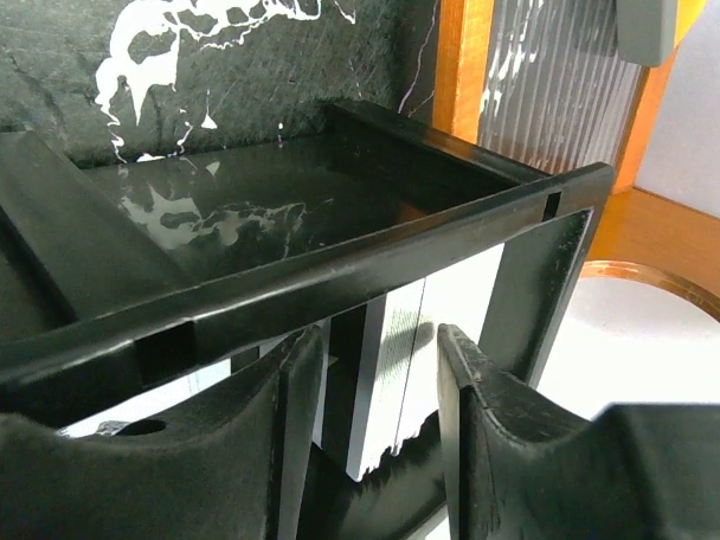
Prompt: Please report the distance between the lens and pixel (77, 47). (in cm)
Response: 11.1 centimeters

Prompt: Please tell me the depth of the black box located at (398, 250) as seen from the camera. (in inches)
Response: 3.7 inches

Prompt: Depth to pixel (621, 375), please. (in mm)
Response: 312 millimeters

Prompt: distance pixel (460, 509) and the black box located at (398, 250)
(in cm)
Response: 4.6 centimeters

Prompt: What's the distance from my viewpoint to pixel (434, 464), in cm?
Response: 18.3 centimeters

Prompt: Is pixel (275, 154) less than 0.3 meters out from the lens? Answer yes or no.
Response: Yes

